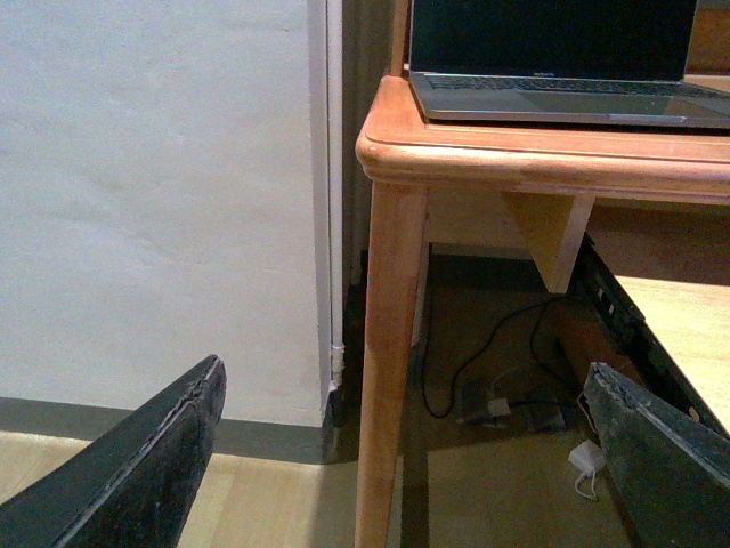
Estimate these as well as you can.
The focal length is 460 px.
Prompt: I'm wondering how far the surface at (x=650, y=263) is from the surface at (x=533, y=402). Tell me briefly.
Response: Best guess: 36.3 inches.

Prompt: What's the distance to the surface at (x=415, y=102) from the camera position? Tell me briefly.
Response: About 15.4 inches from the camera.

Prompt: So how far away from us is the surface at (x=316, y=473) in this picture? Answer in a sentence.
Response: I'd say 37.1 inches.

